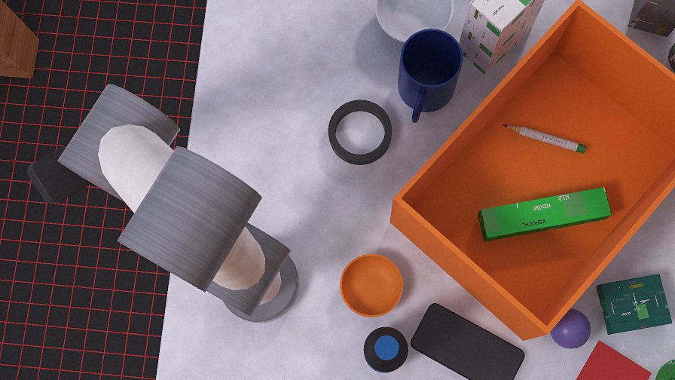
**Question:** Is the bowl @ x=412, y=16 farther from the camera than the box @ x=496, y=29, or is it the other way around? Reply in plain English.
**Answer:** Of the bowl @ x=412, y=16 and the box @ x=496, y=29, the more distant from the viewpoint is the bowl.

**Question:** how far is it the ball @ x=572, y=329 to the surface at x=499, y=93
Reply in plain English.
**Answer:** The actual distance between the ball @ x=572, y=329 and the surface at x=499, y=93 is close to 34 cm.

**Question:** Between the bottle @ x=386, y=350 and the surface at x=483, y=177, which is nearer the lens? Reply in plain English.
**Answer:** Between the surface at x=483, y=177 and the bottle @ x=386, y=350, the one that comes first in depth is the bottle @ x=386, y=350.

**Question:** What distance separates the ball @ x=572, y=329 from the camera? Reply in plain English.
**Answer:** The z-distance from the camera to the ball @ x=572, y=329 is 117 cm.

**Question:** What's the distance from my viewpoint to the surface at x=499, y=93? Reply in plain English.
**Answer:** Relative to the camera, the surface at x=499, y=93 sits at a depth of 115 cm.

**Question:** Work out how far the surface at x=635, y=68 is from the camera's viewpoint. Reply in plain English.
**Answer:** Relative to the camera, the surface at x=635, y=68 sits at a depth of 117 cm.

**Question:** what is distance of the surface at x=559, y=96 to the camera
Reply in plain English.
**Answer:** Along the camera's viewing axis, the surface at x=559, y=96 is 130 cm out.

